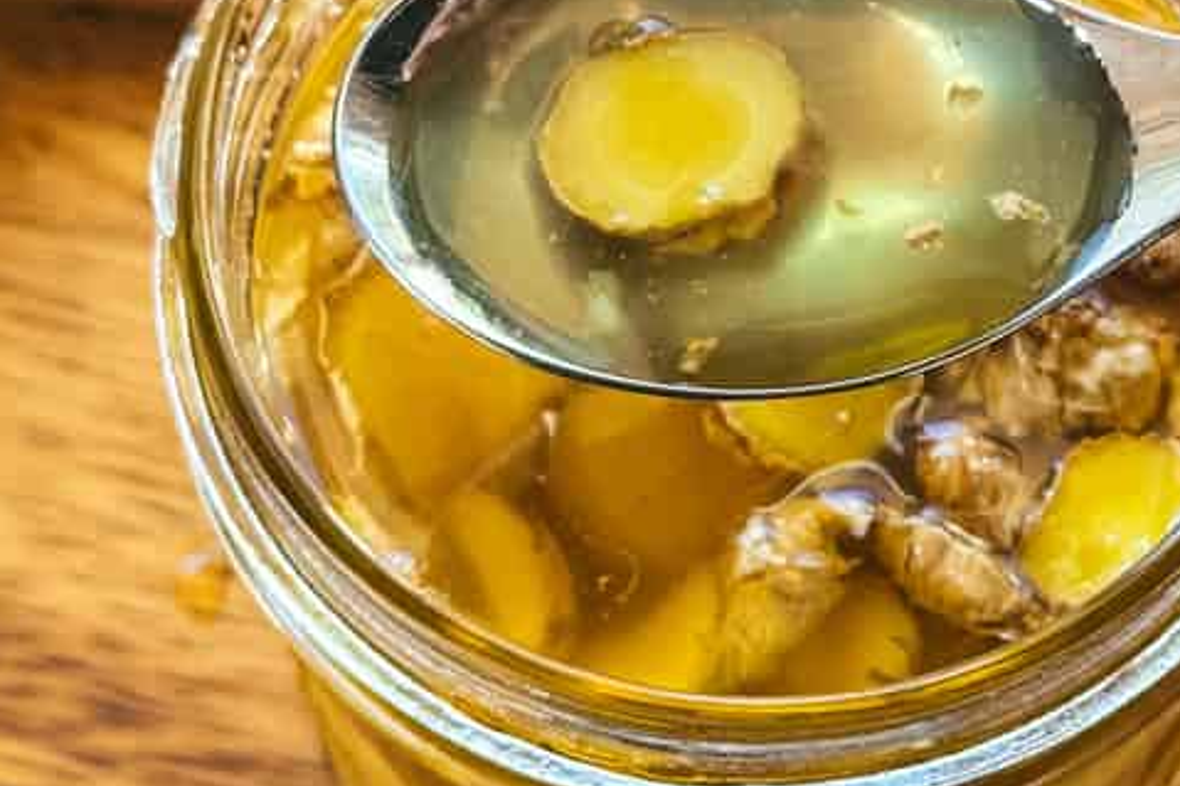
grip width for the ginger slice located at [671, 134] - 1.8 cm
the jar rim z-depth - 24.4 cm
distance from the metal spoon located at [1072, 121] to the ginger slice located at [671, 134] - 2.6 cm
